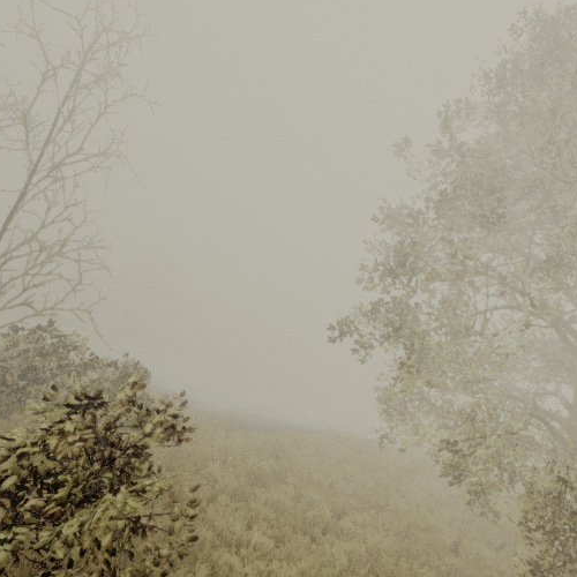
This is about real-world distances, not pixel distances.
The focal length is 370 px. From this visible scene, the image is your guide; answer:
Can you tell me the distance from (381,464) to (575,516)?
977cm

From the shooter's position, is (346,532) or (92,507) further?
(346,532)

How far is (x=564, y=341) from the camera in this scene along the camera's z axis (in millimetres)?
9663

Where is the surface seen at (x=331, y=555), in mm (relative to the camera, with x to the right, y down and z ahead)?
(804, 4892, 6685)

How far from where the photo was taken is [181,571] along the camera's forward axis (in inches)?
208

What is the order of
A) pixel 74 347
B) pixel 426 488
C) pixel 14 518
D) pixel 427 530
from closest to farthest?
pixel 14 518
pixel 427 530
pixel 74 347
pixel 426 488

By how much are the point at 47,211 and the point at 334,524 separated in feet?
31.8

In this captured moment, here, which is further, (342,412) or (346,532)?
(342,412)

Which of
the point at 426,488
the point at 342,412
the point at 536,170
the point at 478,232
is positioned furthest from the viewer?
the point at 342,412

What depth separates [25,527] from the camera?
11.7 feet

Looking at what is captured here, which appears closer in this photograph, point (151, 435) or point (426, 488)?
point (151, 435)

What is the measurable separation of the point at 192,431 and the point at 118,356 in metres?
33.8

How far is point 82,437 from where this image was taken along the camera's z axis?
3835mm

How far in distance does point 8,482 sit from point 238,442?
8.56 meters

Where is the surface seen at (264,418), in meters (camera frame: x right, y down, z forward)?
(-1.25, 7.14, 20.24)

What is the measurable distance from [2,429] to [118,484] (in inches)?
279

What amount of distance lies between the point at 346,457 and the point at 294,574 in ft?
31.2

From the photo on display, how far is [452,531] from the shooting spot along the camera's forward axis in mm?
8906

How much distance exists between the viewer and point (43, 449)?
3739 mm

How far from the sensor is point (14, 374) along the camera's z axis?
975cm

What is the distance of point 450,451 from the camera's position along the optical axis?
7.03 meters
